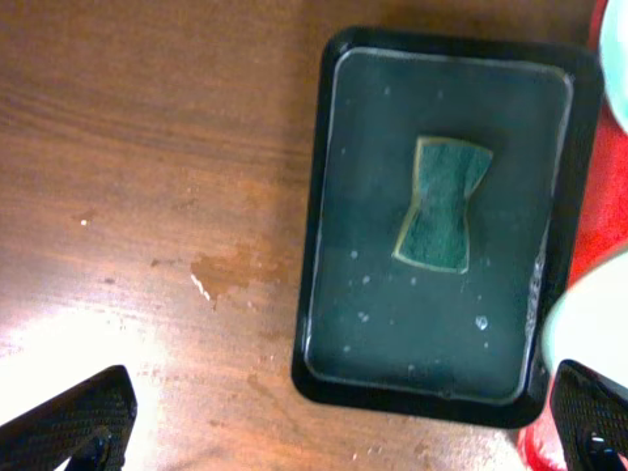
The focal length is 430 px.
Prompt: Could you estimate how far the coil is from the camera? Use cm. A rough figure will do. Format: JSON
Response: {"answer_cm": null}

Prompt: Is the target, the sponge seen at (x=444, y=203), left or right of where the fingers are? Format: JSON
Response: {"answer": "right"}

